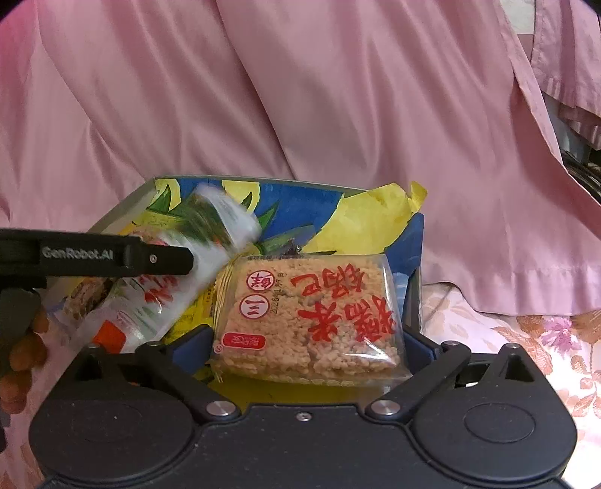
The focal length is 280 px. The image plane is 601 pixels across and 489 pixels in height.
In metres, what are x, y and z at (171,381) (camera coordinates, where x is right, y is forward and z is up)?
(-0.036, 0.065, -0.033)

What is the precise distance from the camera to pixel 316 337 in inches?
4.68

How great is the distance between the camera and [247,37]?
0.223m

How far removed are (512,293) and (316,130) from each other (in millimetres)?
261

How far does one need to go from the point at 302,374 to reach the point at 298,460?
69 millimetres

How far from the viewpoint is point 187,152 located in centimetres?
35.6

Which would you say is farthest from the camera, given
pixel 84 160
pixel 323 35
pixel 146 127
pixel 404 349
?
pixel 84 160

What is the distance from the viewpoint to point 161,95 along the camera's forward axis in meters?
0.300

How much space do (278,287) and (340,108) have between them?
0.744 ft

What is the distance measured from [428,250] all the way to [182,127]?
35.0 cm

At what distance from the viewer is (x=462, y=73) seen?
0.735ft

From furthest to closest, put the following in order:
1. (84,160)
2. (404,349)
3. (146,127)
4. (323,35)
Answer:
(84,160)
(146,127)
(323,35)
(404,349)

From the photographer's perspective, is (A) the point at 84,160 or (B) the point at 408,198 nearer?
(B) the point at 408,198

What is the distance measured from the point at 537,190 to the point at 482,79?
0.457 feet

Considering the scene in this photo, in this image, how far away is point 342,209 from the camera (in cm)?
29.8

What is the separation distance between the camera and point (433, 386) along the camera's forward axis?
0.063 m

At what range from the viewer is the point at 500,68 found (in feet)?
0.665

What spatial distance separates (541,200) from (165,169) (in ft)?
1.567

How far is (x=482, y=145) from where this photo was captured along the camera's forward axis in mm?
246

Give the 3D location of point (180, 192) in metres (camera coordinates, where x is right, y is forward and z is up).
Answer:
(-0.171, 0.354, 0.093)

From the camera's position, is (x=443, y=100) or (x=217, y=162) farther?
(x=217, y=162)

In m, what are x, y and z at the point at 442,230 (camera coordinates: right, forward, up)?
(0.138, 0.256, 0.029)

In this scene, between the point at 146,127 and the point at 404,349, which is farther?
the point at 146,127
